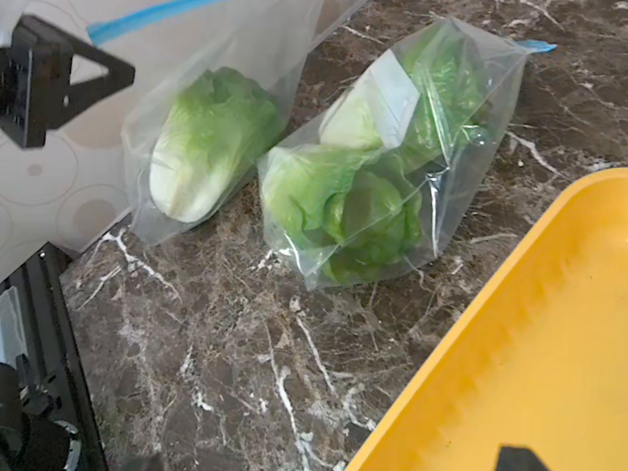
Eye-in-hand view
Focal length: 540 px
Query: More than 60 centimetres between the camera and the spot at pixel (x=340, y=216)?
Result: no
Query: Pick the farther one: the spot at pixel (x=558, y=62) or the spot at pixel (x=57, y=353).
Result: the spot at pixel (x=57, y=353)
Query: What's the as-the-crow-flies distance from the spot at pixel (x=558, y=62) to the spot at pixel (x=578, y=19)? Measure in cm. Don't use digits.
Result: six centimetres
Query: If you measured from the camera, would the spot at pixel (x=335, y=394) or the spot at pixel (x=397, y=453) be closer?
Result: the spot at pixel (x=397, y=453)
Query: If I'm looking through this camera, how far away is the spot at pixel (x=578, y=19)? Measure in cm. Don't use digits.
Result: fifty-seven centimetres
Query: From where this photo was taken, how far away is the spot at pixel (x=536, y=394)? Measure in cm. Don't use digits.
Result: forty-one centimetres
